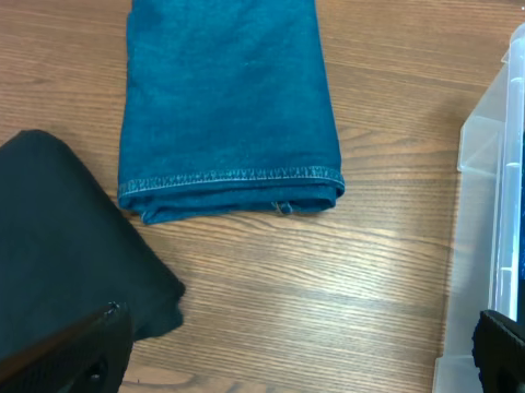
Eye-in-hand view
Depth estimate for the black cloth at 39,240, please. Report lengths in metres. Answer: 0.310
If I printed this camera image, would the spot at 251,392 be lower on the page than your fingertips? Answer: yes
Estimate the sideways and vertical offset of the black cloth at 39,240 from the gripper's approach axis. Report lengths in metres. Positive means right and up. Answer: (-0.231, -0.098)
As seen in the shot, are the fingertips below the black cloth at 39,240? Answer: yes
